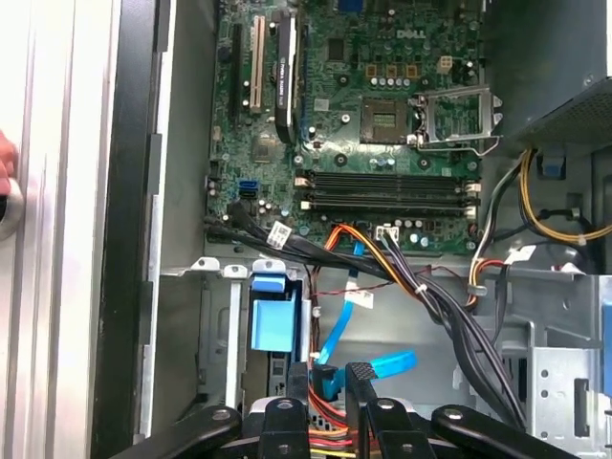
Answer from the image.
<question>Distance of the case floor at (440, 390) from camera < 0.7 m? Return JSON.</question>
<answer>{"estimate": true}</answer>
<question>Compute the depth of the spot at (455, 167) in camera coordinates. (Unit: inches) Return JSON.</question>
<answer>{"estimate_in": 13.4}</answer>
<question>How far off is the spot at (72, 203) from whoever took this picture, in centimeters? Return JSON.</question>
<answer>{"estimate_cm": 37.2}</answer>
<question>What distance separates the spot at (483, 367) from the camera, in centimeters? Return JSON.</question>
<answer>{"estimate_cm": 23.3}</answer>
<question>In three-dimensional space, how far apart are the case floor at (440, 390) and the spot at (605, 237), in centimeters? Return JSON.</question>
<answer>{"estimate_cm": 19.4}</answer>
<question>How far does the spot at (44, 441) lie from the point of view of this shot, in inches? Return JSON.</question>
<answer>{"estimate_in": 14.1}</answer>
